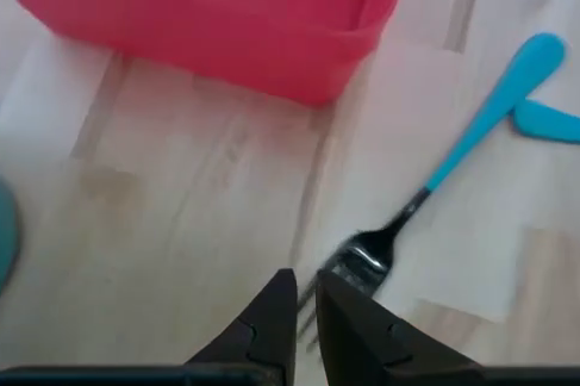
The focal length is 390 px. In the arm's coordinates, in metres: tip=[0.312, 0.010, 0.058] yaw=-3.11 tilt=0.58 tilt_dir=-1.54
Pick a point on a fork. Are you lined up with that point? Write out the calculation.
Fork: at (361, 261)
Spot straight below the gripper: (295, 295)
Gap right in the picture ≈ 0.030 m
Gap up in the picture ≈ 0.015 m
Picture right, in the arm's axes = (cos(yaw), sin(yaw)) = (cos(-3.11), sin(-3.11)) = (-1.000, -0.032)
Picture up, in the arm's axes = (-sin(yaw), cos(yaw)) = (0.032, -1.000)
Move = gap right × picture right + gap up × picture up = 0.030 × (-1.000, -0.032) + 0.015 × (0.032, -1.000) = (-0.030, -0.016) m
Target = tip + move = (0.312, 0.010) + (-0.030, -0.016) = (0.282, -0.006) m
Length of the move = √((-0.030)² + (-0.016)²) = 0.034 m
Lined up (within 0.02 m)? 0.034 ≥ 0.02, so no
